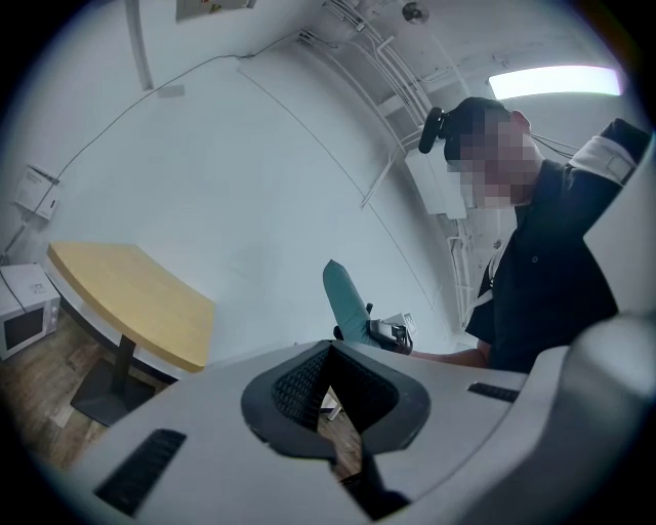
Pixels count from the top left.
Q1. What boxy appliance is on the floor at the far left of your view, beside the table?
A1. A white microwave

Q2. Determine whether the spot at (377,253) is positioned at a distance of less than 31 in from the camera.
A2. No.

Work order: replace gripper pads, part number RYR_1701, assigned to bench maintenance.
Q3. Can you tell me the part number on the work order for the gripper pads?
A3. RYR_1701

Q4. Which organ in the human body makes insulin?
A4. The pancreas

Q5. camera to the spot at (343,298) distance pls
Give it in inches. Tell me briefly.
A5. 11.5 in or so.

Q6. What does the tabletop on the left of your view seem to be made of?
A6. Wood

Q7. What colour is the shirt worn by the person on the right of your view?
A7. Black

